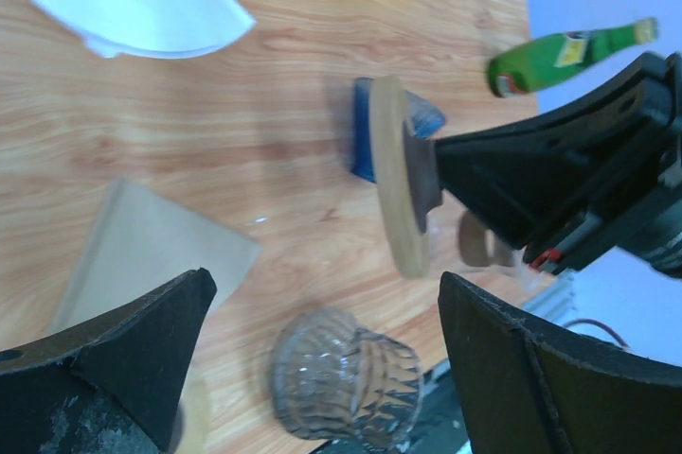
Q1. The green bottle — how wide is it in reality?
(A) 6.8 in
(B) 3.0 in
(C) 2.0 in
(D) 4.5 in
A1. C

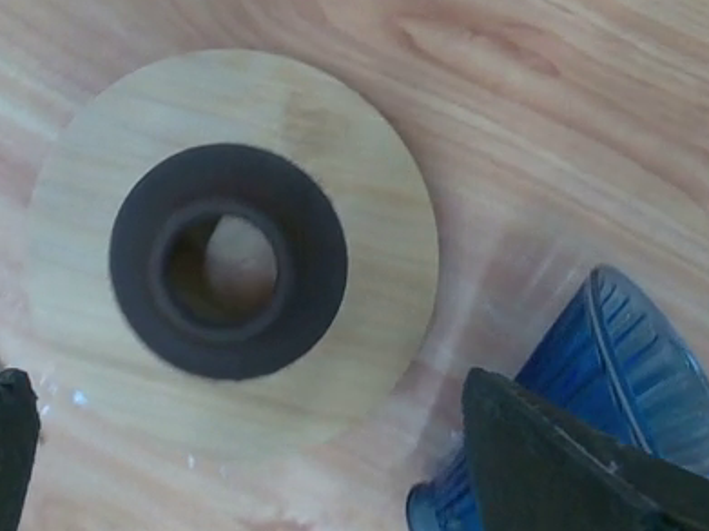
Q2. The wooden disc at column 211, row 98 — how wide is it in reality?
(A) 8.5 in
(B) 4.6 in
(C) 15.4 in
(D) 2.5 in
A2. B

